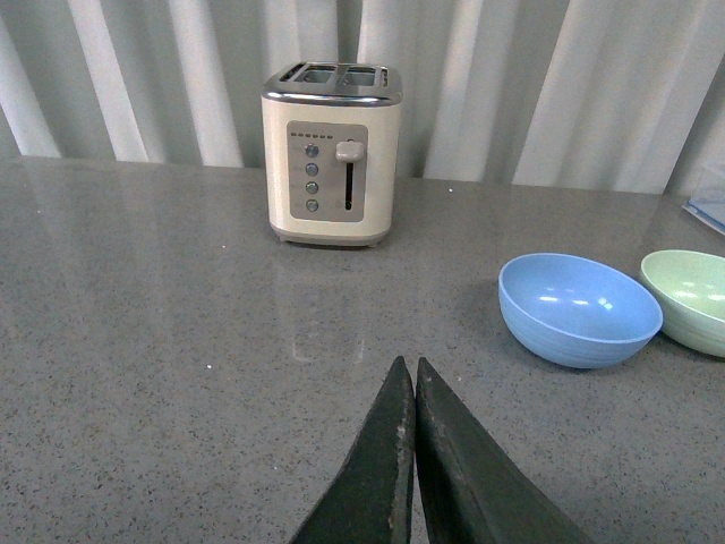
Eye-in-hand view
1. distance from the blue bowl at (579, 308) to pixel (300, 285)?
0.286 m
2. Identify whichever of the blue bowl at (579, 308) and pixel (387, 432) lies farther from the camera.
the blue bowl at (579, 308)
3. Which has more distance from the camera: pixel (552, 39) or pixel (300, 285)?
pixel (552, 39)
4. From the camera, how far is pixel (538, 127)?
0.724 m
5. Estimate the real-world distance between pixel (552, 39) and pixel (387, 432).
0.754 m
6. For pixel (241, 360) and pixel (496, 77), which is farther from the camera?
pixel (496, 77)
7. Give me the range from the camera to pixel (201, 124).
0.771 m
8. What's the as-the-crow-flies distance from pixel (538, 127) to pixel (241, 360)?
0.601 m
